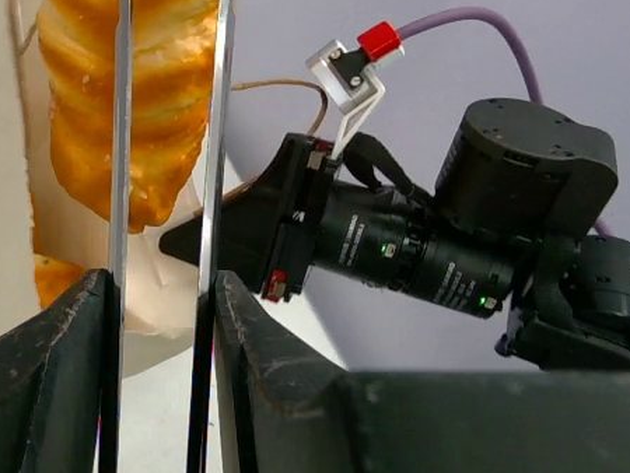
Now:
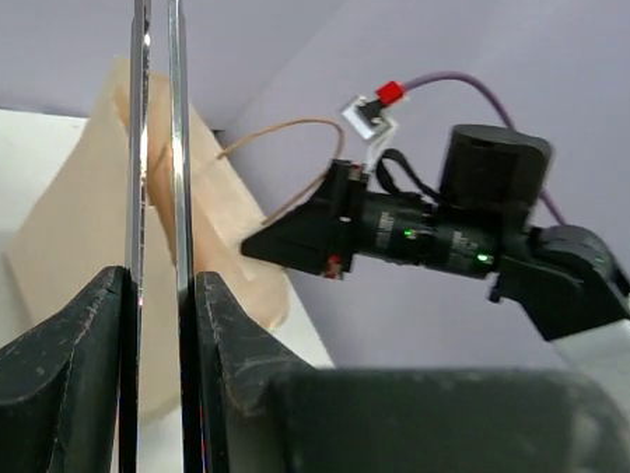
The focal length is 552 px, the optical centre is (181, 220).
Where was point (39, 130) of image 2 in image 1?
out of view
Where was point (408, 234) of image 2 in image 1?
moved
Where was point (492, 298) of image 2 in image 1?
moved
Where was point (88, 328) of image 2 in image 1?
on the gripper
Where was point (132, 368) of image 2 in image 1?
on the gripper
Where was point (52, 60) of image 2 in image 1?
out of view
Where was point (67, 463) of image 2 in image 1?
on the gripper
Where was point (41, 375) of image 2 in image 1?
on the gripper
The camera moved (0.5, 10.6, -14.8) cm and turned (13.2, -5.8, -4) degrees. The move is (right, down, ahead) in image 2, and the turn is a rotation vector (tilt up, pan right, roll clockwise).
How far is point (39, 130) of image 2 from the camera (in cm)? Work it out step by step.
Same point in image 1: out of view, so can't triangulate
Estimated depth: about 84.8 cm
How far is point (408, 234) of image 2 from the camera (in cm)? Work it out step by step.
Same point in image 1: it moved, so can't triangulate
Estimated depth: about 44.2 cm
